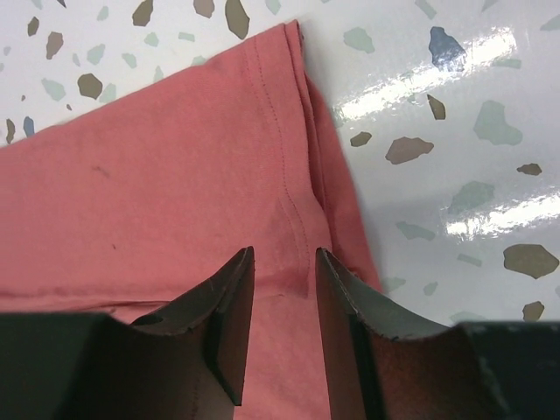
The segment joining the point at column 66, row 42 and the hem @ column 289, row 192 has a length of one hundred seventy-eight millimetres.
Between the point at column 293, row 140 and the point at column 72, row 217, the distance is one hundred eighty-six millimetres.
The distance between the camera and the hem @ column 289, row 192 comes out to one hundred eighty-one millimetres.
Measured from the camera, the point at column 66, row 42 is two hundred eighteen millimetres away.
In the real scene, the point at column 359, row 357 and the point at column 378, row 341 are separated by thirteen millimetres, point to point.
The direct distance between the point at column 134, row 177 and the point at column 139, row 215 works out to twenty-six millimetres.
